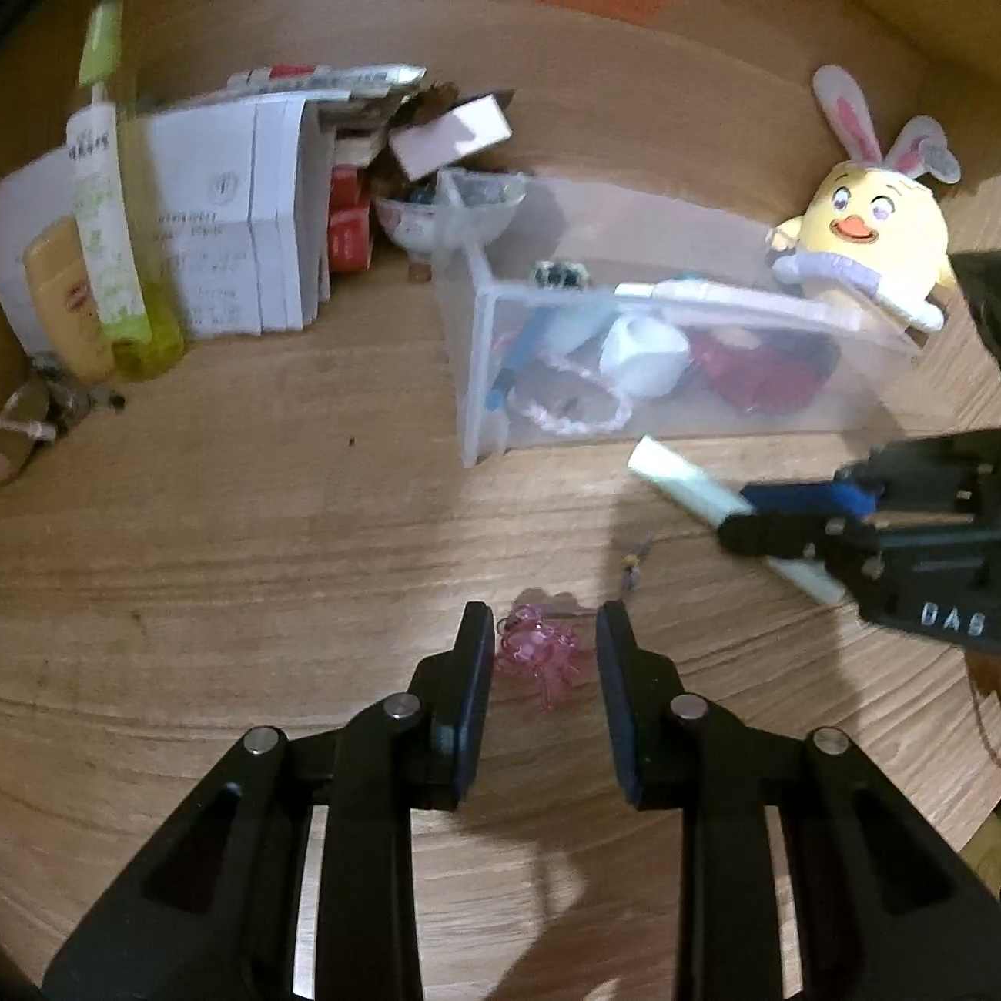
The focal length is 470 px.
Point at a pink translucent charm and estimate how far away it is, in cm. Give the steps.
Position in the image: (537, 651)
Endpoints: (501, 621), (574, 682)
Span in the image = √((574 - 501)² + (682 - 621)²) = 95 px
True span ≈ 2.8 cm
Distance = focal length · true span / span in the image = 470 · 2.8 / 95 = 13.9 cm
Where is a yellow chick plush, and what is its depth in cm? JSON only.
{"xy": [870, 231], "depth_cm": 29.0}
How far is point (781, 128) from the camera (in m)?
0.307
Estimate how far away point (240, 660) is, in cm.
12.2
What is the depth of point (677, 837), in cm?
11.1
